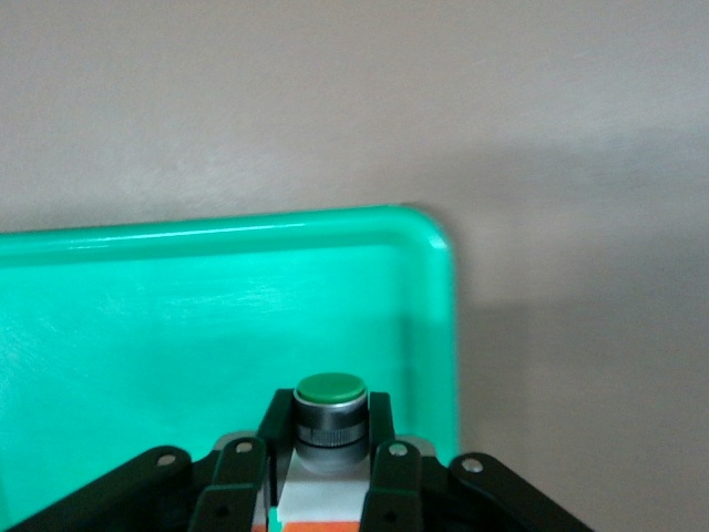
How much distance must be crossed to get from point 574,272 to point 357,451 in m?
0.155

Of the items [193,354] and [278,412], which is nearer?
[278,412]

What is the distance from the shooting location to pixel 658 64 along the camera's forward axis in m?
0.203

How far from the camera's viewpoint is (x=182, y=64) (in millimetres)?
220

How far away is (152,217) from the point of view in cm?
23.7

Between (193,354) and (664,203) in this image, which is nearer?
(664,203)

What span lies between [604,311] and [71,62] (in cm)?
31.1

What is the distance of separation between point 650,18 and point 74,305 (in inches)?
13.25

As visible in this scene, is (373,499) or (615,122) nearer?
(373,499)

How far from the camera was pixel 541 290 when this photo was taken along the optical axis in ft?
0.749

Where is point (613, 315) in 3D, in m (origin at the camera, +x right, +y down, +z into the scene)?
(0.136, 0.024, 0.228)

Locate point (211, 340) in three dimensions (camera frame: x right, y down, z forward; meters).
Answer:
(-0.085, 0.040, 0.247)

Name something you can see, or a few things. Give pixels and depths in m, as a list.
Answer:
- green-capped button [329, 408]: 0.134 m

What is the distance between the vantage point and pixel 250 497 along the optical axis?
0.092 m

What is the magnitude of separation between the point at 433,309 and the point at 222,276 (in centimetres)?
11.7

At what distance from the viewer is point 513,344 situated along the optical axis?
23.5 centimetres

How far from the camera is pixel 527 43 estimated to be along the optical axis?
20.5 centimetres

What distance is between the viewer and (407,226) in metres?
0.200
